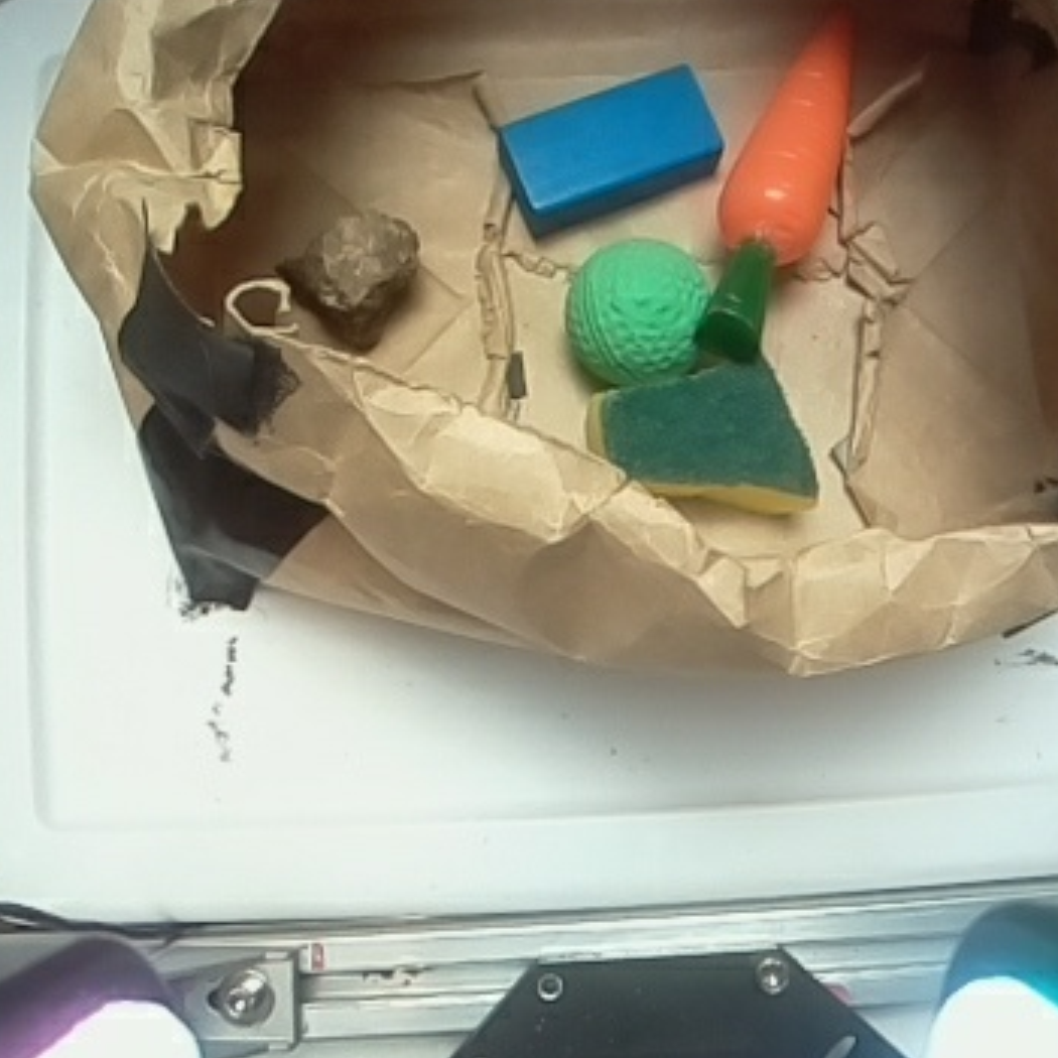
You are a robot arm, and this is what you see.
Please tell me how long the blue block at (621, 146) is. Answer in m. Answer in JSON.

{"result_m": 0.062}

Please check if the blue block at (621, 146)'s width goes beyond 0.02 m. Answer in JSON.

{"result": true}

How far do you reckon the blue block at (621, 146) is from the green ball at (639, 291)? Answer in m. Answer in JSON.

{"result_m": 0.054}

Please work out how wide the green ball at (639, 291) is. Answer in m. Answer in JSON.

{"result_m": 0.037}

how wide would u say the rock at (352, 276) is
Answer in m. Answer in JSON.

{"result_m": 0.036}

